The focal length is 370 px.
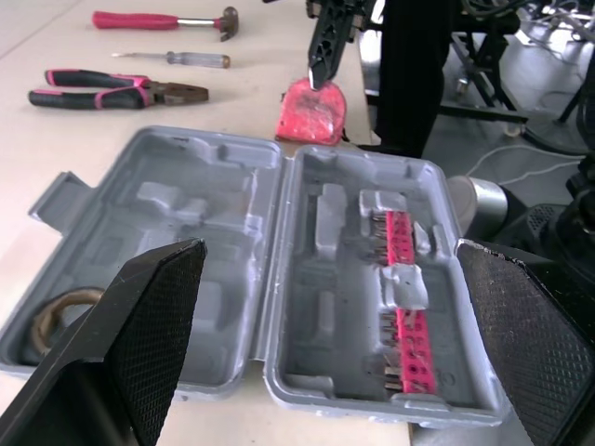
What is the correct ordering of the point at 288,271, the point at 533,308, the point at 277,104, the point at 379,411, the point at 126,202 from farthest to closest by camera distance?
the point at 277,104 → the point at 126,202 → the point at 288,271 → the point at 379,411 → the point at 533,308

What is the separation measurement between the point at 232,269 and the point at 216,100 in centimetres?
21.1

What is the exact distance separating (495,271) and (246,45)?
45.5cm

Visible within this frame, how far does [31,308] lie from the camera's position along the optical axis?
0.184 m

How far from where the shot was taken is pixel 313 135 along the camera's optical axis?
326 millimetres

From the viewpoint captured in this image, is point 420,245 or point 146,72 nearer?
point 420,245

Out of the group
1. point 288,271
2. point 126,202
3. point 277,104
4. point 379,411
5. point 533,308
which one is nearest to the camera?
point 533,308

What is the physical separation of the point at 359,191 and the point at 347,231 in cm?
4.4

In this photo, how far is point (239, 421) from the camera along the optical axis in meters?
0.170

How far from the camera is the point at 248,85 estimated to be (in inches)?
15.46

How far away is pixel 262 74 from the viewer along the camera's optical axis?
1.348ft

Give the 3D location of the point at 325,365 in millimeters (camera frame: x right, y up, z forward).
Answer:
(15, -75, 188)

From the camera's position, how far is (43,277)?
7.63 inches

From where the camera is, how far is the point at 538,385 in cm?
6.7

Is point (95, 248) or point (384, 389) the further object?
point (95, 248)

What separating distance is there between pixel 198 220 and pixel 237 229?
0.027m

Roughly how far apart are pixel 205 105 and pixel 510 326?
34.4cm

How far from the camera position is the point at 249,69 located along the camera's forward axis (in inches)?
16.42

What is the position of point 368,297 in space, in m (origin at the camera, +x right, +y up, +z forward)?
(0.043, -0.046, 0.218)

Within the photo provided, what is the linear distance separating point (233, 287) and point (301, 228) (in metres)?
0.059

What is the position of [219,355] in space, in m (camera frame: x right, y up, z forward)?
(-0.040, -0.069, 0.188)

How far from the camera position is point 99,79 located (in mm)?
353
